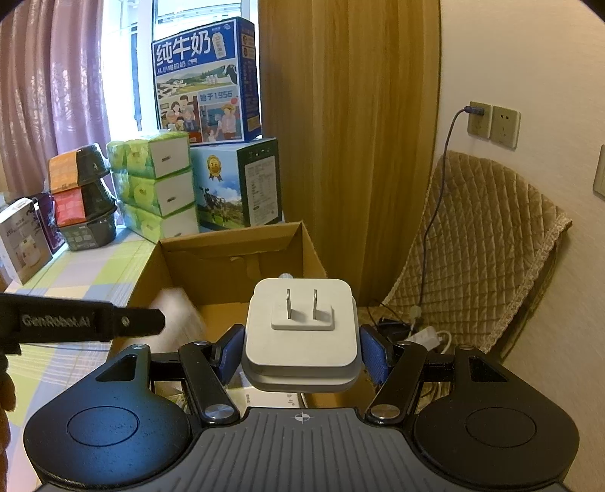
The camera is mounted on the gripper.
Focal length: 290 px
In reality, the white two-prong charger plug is 52 millimetres wide.
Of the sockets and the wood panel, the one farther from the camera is the wood panel.
